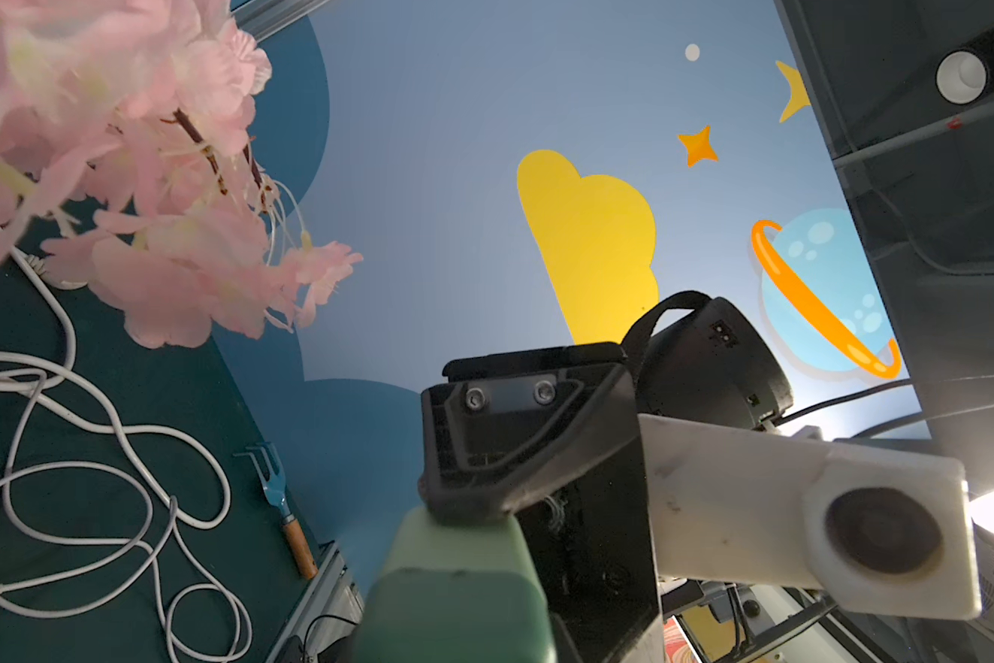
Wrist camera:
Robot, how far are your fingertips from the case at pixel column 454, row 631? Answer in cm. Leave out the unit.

2.0

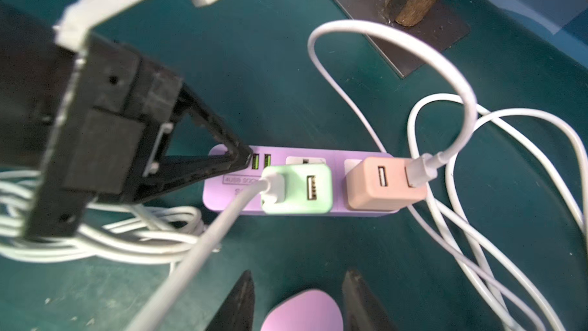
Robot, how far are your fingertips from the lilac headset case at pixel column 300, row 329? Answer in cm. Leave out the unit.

8.6

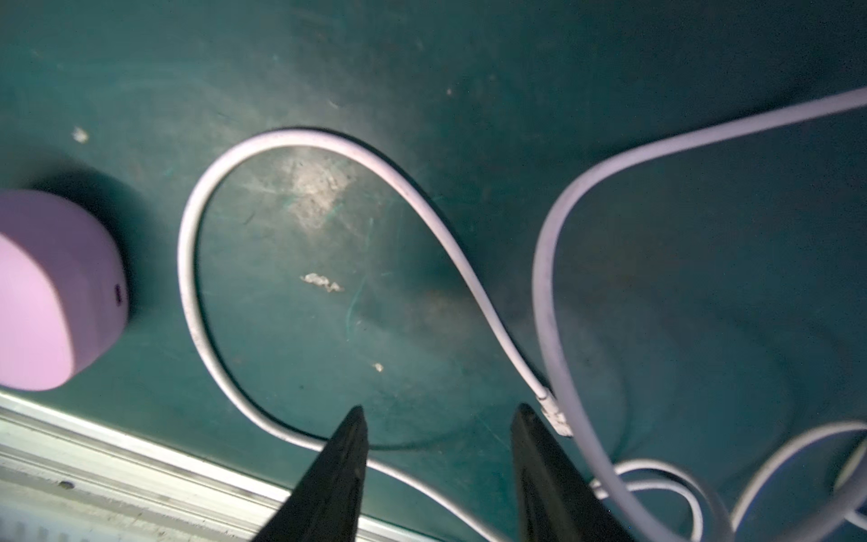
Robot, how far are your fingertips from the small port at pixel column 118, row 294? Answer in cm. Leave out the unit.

12.1

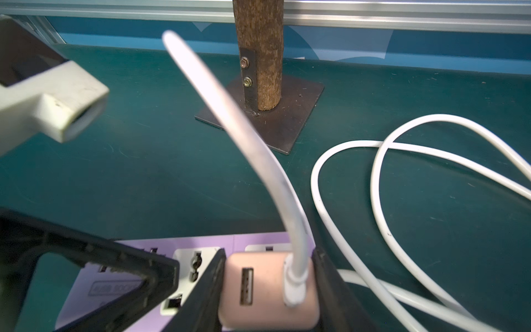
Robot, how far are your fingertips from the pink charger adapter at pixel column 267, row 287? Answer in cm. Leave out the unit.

2.2

